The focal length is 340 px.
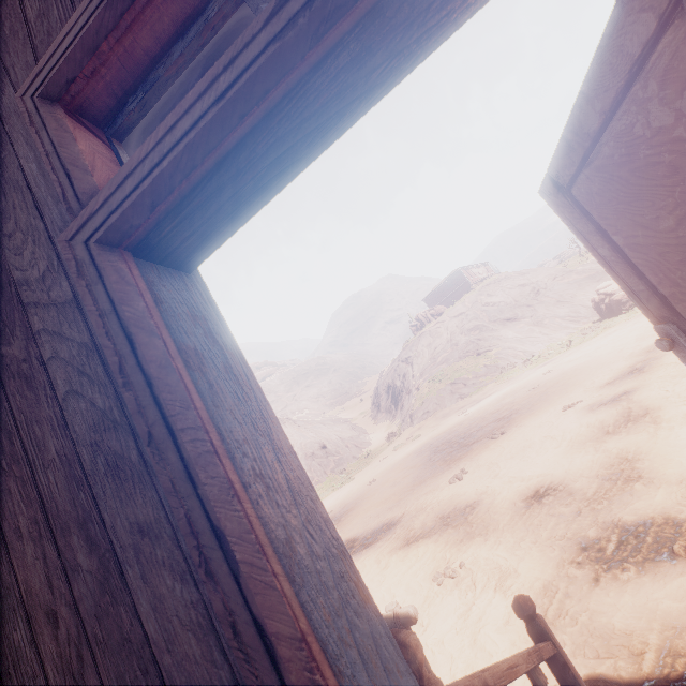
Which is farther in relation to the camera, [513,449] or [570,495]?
[513,449]

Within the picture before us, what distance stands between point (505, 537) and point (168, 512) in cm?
580

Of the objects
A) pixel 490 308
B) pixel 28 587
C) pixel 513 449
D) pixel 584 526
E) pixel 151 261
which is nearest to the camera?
pixel 151 261

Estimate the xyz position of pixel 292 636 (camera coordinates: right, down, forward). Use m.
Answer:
(-0.09, 0.50, 0.59)

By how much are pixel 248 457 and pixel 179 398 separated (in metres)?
0.20

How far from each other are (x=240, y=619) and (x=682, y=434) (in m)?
6.78

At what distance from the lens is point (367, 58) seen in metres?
0.71

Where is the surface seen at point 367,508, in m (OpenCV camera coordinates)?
(0.84, 5.76, 11.92)

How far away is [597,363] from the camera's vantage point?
40.3 ft

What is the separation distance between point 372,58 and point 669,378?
8901mm

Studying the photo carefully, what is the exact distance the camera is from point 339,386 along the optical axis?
64.1m

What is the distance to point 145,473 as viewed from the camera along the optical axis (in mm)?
812

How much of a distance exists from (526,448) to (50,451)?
9207 mm

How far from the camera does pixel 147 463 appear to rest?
81 centimetres

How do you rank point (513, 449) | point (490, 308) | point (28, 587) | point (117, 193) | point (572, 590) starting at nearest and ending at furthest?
point (117, 193), point (28, 587), point (572, 590), point (513, 449), point (490, 308)

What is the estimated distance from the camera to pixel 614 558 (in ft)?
11.8

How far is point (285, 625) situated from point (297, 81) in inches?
39.3

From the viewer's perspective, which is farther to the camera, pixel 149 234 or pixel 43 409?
pixel 43 409

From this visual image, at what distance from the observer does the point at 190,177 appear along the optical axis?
73 centimetres

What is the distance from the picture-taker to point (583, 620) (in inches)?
123

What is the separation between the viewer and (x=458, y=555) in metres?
5.41

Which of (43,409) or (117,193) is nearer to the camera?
(117,193)

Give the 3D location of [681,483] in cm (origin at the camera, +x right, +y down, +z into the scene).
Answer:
(400, 167, 406)
